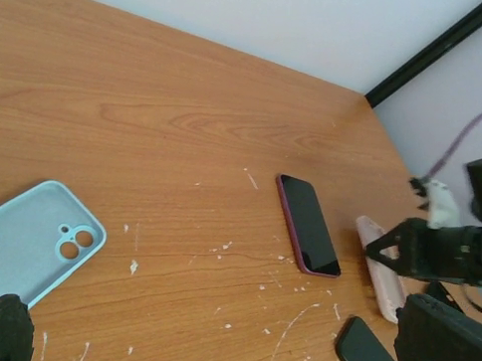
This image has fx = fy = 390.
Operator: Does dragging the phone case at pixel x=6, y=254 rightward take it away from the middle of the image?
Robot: No.
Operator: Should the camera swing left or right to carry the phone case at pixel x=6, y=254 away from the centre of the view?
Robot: Right.
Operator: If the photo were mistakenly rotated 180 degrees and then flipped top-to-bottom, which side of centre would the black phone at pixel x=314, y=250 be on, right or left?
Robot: Left.
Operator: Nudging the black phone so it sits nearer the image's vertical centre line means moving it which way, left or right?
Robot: Left.
